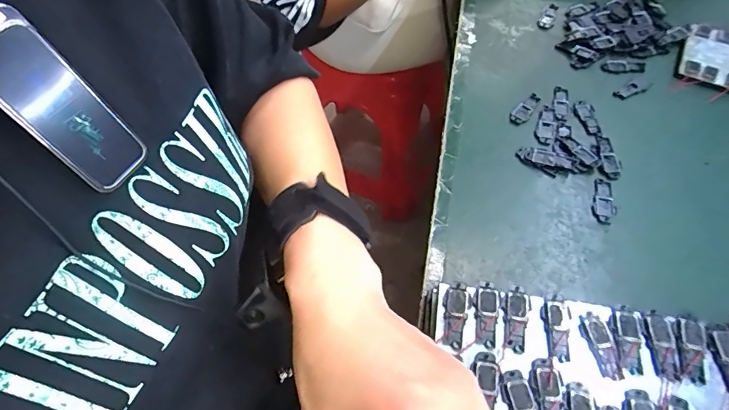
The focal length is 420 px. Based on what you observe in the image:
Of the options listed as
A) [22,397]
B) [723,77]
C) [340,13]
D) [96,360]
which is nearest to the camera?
[22,397]

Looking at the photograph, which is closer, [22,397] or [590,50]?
[22,397]

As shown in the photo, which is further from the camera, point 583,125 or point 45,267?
point 583,125

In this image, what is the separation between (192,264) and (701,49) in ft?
1.62

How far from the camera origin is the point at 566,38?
0.42 m

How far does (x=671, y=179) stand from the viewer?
337 mm

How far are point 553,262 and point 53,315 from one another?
29.9 cm

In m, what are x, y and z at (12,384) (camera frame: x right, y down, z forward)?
(-0.124, 0.064, 0.147)

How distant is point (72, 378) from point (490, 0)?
485 mm

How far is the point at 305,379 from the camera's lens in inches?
7.32

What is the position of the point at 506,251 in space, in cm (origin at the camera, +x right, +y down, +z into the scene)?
(10.7, 3.5, 31.4)

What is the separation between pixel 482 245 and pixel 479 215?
0.03 metres

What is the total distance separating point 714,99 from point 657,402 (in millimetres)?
297

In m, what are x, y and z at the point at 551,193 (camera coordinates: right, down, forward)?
(0.152, -0.010, 0.339)

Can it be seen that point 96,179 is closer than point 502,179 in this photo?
Yes

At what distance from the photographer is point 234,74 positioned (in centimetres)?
27.2

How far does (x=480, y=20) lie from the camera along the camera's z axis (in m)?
0.45

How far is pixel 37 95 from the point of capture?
14.0 centimetres

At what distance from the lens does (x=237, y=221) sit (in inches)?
8.80

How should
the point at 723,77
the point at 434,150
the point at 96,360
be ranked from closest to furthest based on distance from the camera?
the point at 96,360
the point at 723,77
the point at 434,150

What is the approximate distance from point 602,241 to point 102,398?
0.33 metres

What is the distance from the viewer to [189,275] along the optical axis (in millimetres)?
199

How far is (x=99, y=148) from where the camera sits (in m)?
0.16
